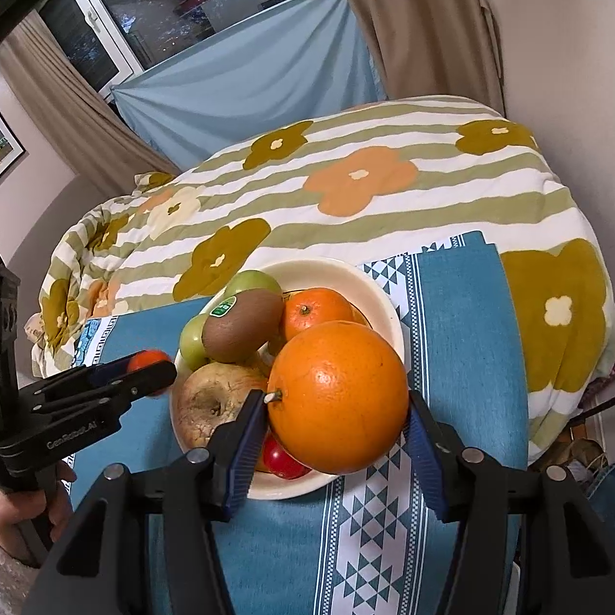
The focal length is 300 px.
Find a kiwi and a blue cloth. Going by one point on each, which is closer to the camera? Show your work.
Kiwi: pixel (241, 324), depth ~ 18.6 cm
Blue cloth: pixel (333, 76), depth ~ 101.5 cm
Comparison: 18.6 < 101.5
Closer: kiwi
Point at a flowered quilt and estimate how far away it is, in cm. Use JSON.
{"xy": [371, 181], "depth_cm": 65.0}
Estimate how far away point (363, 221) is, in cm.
59.7
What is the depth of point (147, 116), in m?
1.076
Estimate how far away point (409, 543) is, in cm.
14.8
